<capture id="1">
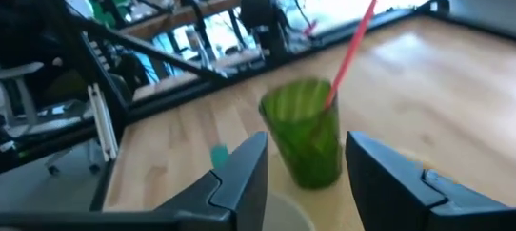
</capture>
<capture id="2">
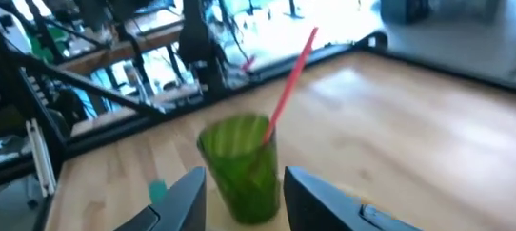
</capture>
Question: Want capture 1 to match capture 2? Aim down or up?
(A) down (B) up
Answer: B

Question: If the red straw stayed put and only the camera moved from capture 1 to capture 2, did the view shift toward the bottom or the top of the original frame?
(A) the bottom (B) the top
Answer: B

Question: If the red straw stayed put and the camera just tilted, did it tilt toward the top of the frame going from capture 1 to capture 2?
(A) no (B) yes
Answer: B

